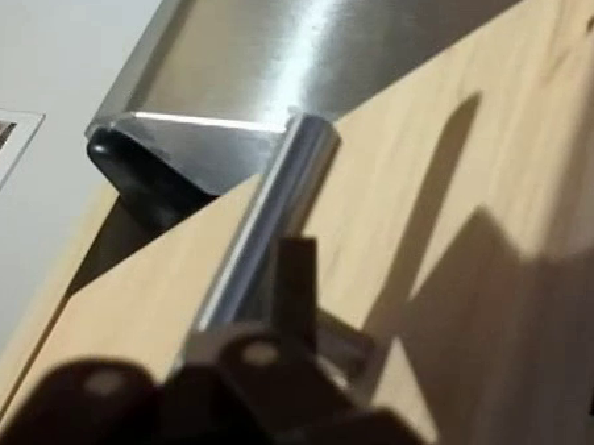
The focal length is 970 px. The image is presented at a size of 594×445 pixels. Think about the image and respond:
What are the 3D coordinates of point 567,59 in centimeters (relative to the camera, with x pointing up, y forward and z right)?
(2.9, 16.9, 4.8)

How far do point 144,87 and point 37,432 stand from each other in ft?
1.195

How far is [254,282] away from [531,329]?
0.186ft

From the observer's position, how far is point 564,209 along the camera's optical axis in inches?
6.05

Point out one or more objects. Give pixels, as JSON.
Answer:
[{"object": "long bar handle", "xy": [261, 227]}]

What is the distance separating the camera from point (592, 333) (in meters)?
0.151

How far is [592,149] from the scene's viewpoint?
15.7cm

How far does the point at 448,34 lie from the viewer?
1.352 feet

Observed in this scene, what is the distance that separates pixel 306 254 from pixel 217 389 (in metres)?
0.040

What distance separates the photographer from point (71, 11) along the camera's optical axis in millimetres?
1971

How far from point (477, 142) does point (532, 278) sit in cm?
4.1

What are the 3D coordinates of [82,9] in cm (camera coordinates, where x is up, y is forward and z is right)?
(43.4, 196.3, -43.6)

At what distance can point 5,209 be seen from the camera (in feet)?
5.503

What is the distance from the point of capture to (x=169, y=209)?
487mm

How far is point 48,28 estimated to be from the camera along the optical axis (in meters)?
1.966
